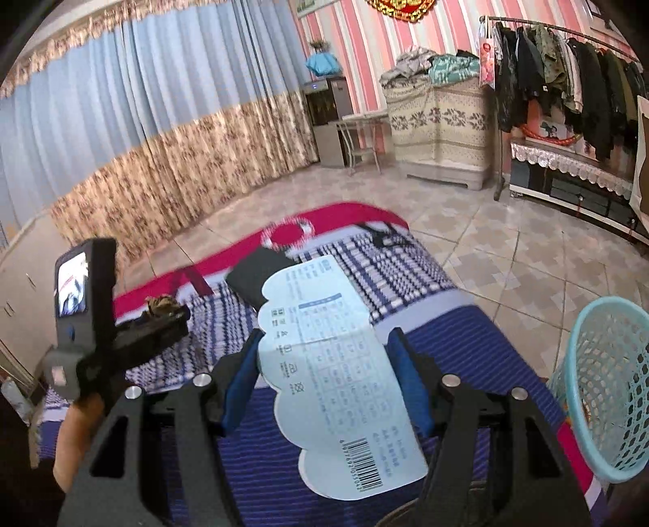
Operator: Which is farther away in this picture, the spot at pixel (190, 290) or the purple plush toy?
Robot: I can't tell, because I don't see any purple plush toy.
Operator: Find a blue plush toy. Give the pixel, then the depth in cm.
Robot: There isn't a blue plush toy in this view.
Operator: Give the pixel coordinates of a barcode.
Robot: (362, 464)
